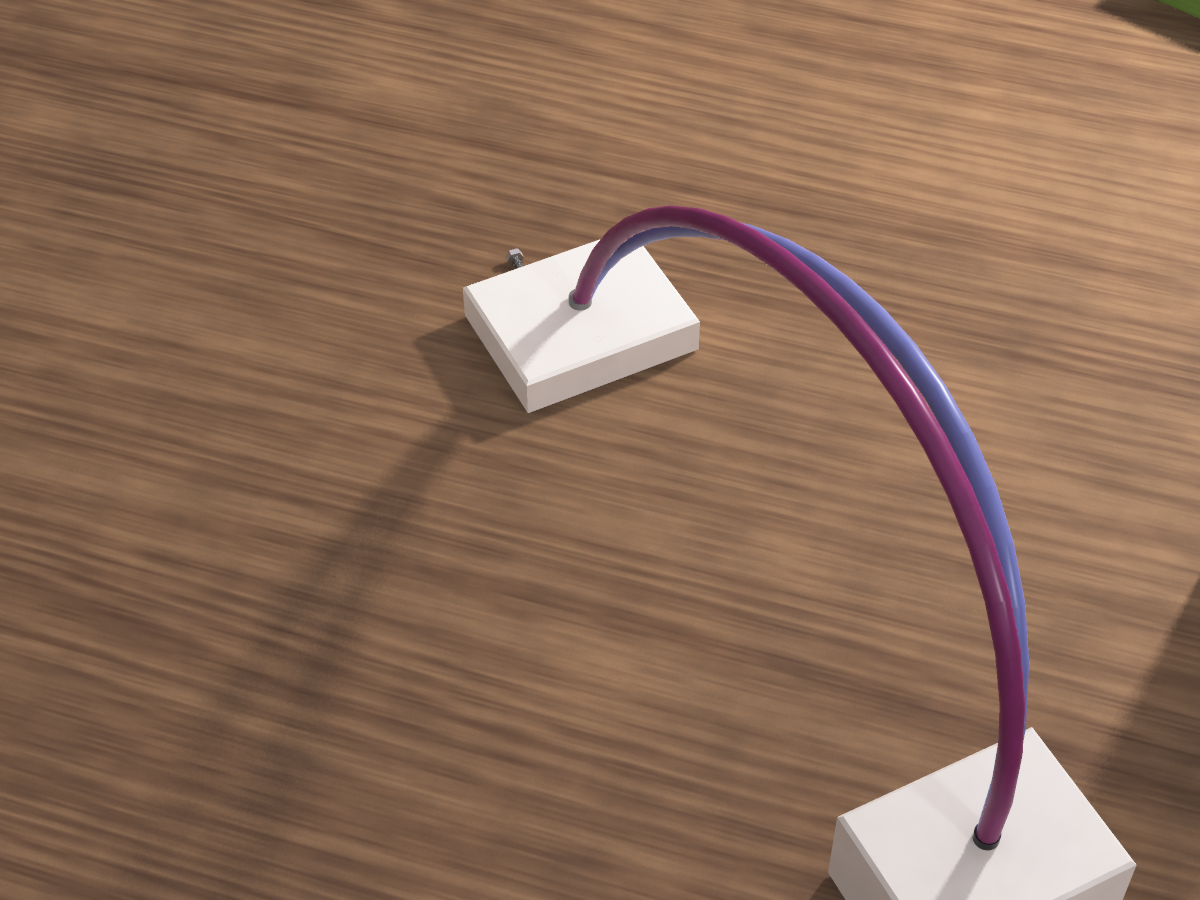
At what distance from the camera does point (274, 683) appear?
(A) 28.6 centimetres
(B) 54.3 centimetres
(C) 103.0 centimetres
C
How far back from the lens is point (409, 389)?
(A) 65.7 centimetres
(B) 205.8 centimetres
(C) 116.3 centimetres
(D) 364.3 centimetres
C
how far away is point (568, 570) from the camera in this shot
(A) 107.6 centimetres
(B) 219.1 centimetres
(C) 445.9 centimetres
(D) 907.5 centimetres
A
Tell me how far it is between point (274, 683) and point (11, 685).
(A) 40.1 centimetres
(B) 13.5 centimetres
(C) 7.9 centimetres
(D) 23.3 centimetres
B
How far does the camera sit from point (541, 329)?
(A) 11.7 centimetres
(B) 25.0 centimetres
(C) 115.6 centimetres
(D) 53.8 centimetres
C
How far is point (541, 329) away from point (962, 403)?
(A) 16.2 centimetres
(B) 24.6 centimetres
(C) 56.9 centimetres
(D) 37.4 centimetres
B
Compute the depth of point (376, 381) in camera coordinates.
(A) 204.4 centimetres
(B) 116.7 centimetres
(C) 66.6 centimetres
B
Compute the depth of point (11, 685) in camera coordinates.
(A) 177.9 centimetres
(B) 103.0 centimetres
(C) 307.0 centimetres
B
